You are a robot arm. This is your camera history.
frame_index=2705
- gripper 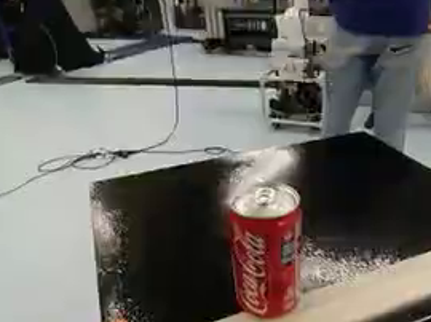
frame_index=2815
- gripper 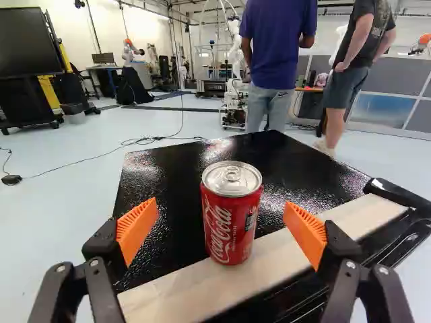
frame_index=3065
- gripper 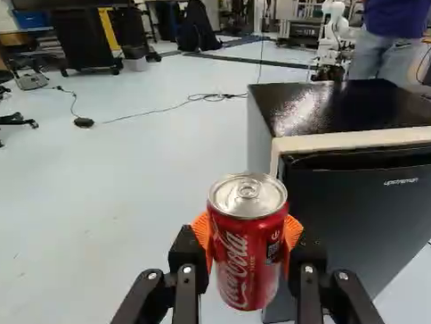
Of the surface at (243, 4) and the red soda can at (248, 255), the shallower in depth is the red soda can at (248, 255).
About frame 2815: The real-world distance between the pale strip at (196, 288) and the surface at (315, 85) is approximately 3.6 metres.
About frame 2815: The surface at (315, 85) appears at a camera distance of 2.9 metres.
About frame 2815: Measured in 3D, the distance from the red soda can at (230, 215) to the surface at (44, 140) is 3.7 metres.
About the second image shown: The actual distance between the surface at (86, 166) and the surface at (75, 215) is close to 0.9 metres.
